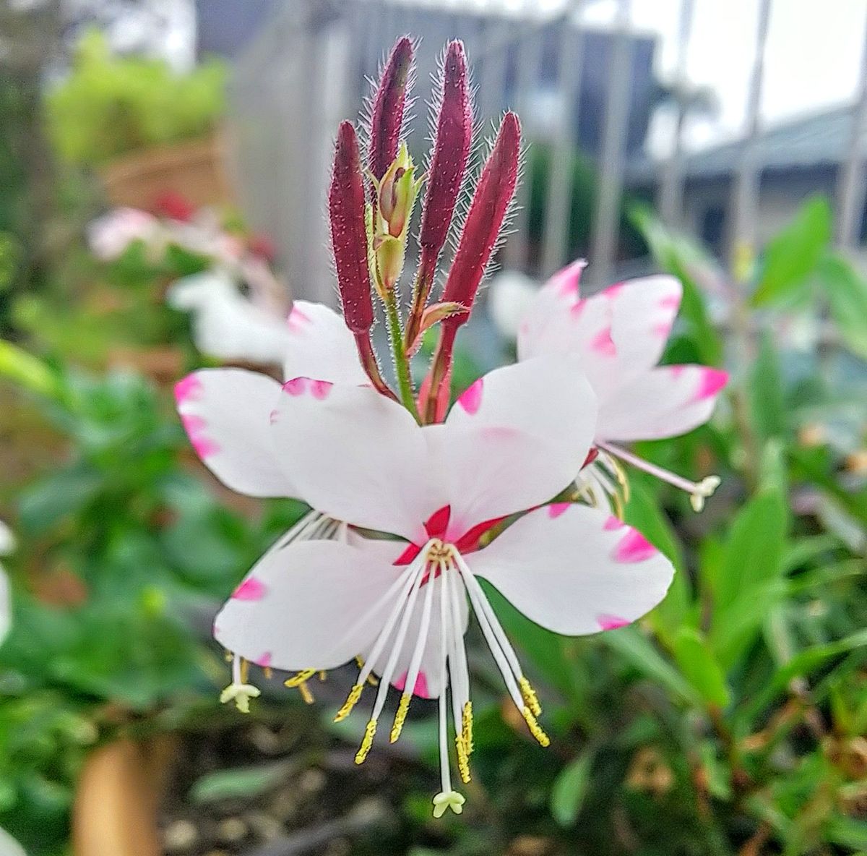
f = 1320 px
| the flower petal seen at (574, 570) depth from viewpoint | 13.8 centimeters |
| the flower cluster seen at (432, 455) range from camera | 13.8 centimeters |
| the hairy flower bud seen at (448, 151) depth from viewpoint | 13.8 centimeters |
